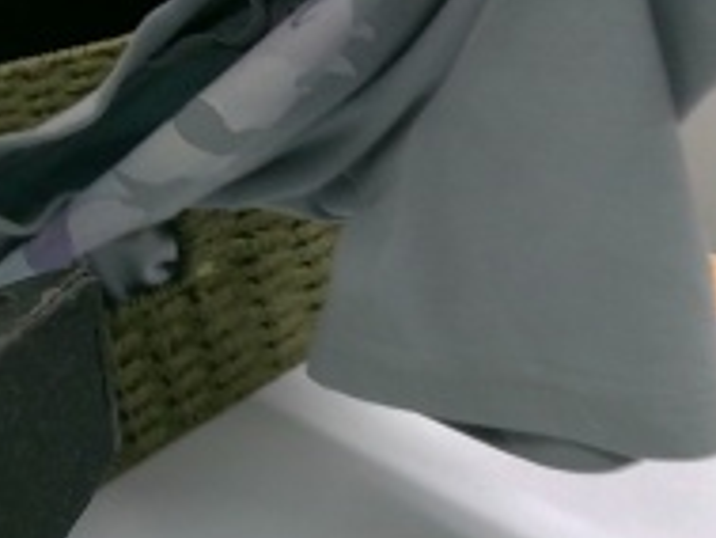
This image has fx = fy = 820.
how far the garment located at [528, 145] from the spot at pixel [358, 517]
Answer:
around 17.4 cm
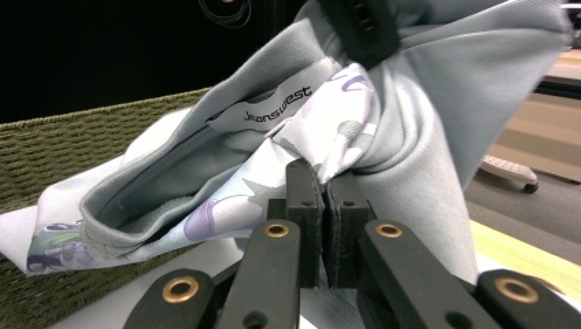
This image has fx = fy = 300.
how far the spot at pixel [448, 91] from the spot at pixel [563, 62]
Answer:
around 127.4 cm
